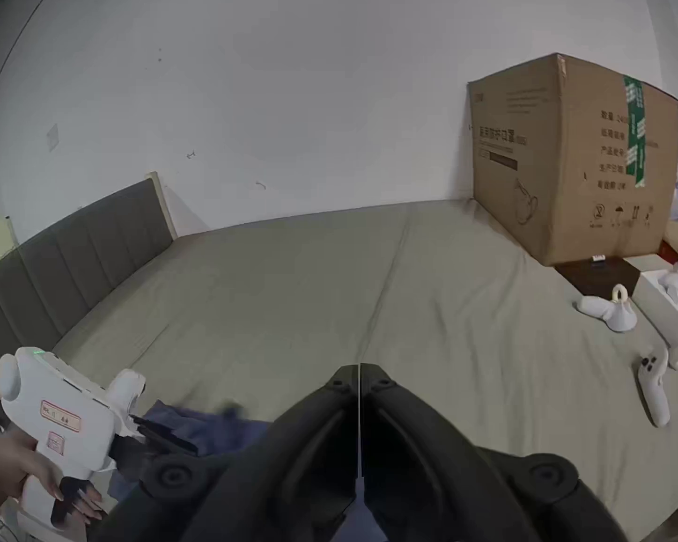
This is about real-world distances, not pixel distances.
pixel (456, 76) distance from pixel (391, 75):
265 mm
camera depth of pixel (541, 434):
223 mm
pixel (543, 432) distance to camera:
223 mm
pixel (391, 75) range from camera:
831 mm
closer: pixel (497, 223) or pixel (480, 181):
Pixel (497, 223)
